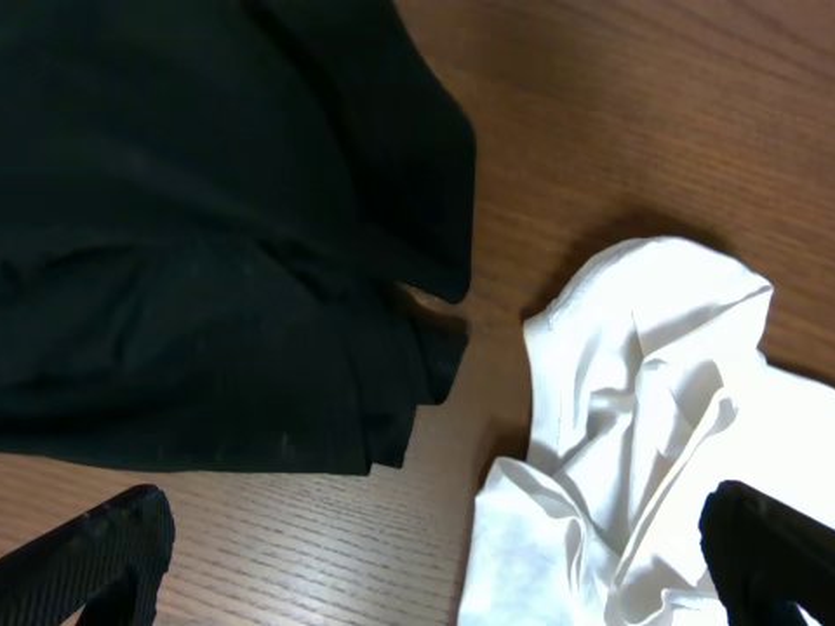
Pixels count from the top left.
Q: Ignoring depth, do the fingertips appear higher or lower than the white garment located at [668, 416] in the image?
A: lower
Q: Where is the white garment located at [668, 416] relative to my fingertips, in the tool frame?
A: right 0.121 metres / down 0.106 metres / forward 0.171 metres
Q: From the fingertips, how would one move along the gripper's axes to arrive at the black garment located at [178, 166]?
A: left 0.113 metres / up 0.022 metres / forward 0.177 metres
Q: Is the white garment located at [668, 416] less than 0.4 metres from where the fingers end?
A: yes
